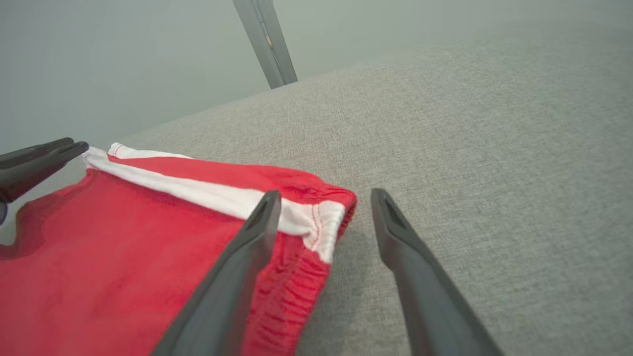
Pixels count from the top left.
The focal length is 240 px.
What depth does the camera see the surface at x=245, y=124 at?
A. 262 mm
B. 433 mm
C. 158 mm
-> A.
Between the surface at x=129, y=66 and the surface at x=226, y=160, which is at greater depth?
A. the surface at x=226, y=160
B. the surface at x=129, y=66
-> B.
checking depth order, the surface at x=552, y=303 or the surface at x=207, y=93 nearer the camera?
A. the surface at x=207, y=93
B. the surface at x=552, y=303
-> B.
Which is farther out, the surface at x=166, y=33 or the surface at x=455, y=216?
A. the surface at x=455, y=216
B. the surface at x=166, y=33
-> B.
